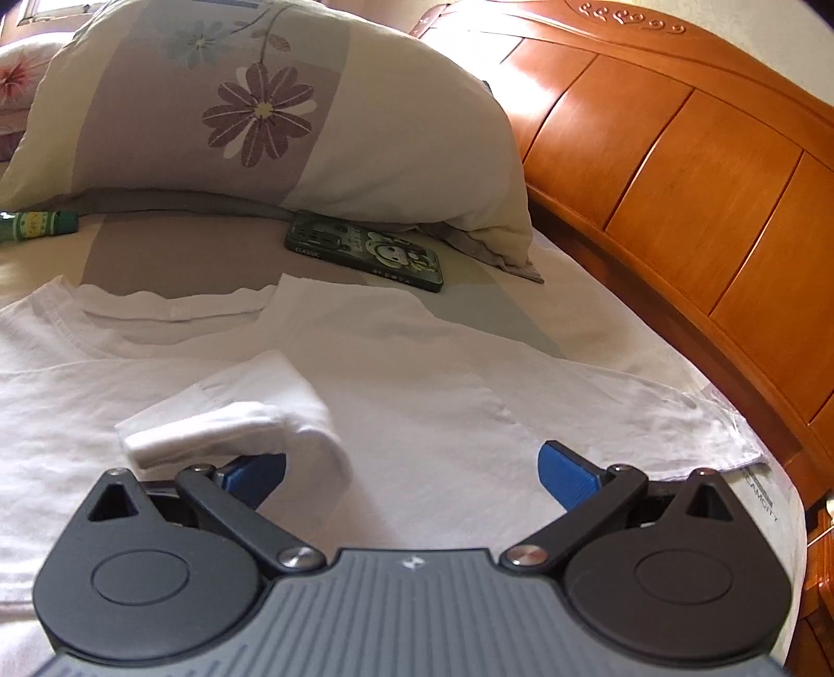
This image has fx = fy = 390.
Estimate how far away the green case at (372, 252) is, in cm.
38.5
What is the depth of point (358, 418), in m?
0.20
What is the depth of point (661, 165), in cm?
53.0
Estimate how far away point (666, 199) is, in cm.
53.0
